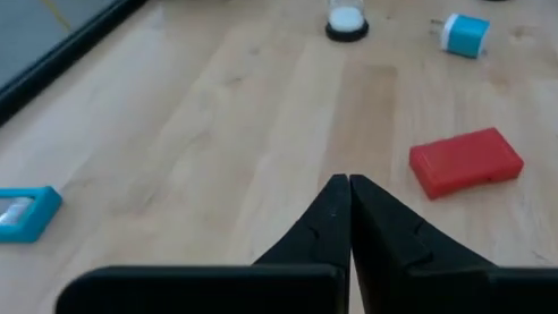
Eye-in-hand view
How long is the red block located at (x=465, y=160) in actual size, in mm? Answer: About 64mm.
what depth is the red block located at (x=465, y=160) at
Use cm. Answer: About 23.0cm.
